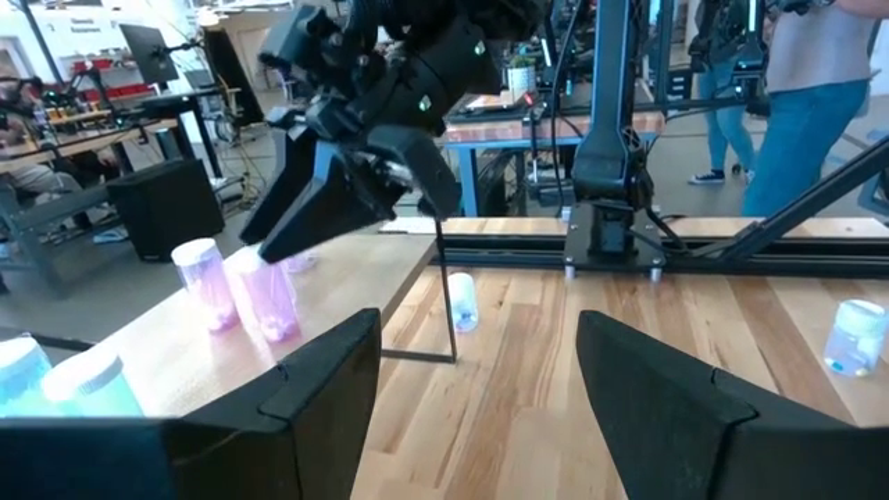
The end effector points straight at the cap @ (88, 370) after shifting 16.1cm left and 5.4cm down.
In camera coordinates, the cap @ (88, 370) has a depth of 18.6cm.
